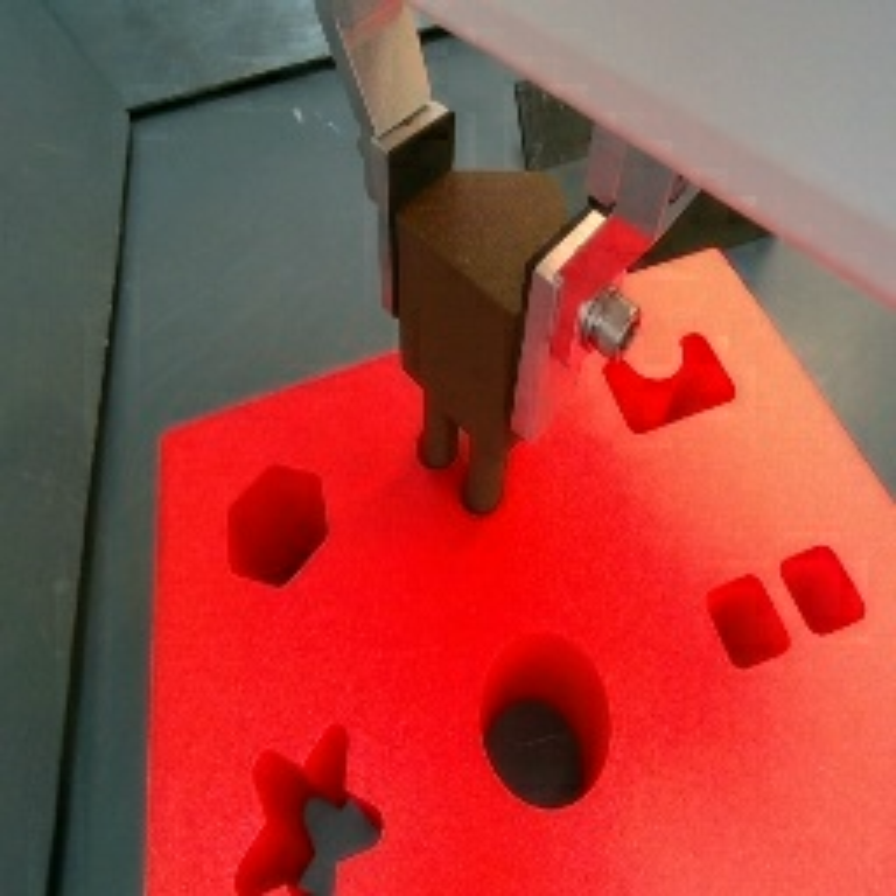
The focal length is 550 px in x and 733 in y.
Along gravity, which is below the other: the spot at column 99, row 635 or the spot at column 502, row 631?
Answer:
The spot at column 99, row 635 is lower.
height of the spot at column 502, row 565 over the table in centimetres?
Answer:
Its height is 4.9 cm.
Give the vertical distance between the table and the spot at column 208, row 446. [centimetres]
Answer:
It's 4.8 cm up.
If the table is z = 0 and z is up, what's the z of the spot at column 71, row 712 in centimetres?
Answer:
Its height is 0.0 cm.
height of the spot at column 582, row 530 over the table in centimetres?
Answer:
Its height is 4.9 cm.
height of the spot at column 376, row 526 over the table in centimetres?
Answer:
Its height is 4.8 cm.
